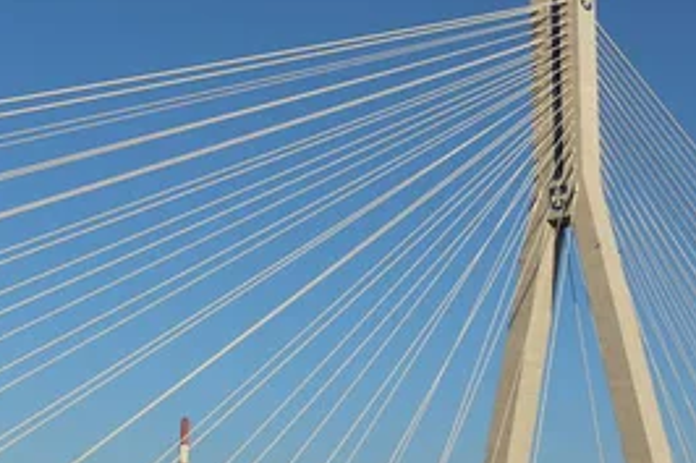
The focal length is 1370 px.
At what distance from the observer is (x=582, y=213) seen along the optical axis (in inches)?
1509

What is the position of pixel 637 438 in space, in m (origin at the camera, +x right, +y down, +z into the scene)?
(7.99, 5.71, 37.48)

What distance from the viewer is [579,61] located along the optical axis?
39.4m

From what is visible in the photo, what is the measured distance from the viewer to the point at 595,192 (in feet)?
126

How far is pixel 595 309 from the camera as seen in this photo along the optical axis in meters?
38.2

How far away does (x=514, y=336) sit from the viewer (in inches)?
1557

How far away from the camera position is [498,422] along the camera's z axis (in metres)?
39.3

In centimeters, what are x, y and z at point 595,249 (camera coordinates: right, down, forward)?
(687, 51, 3772)

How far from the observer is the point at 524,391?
38.8 m

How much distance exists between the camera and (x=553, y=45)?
1589 inches

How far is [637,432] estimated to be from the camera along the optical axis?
37.5 m

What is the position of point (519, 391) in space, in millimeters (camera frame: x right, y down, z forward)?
(4871, 4525, 38669)
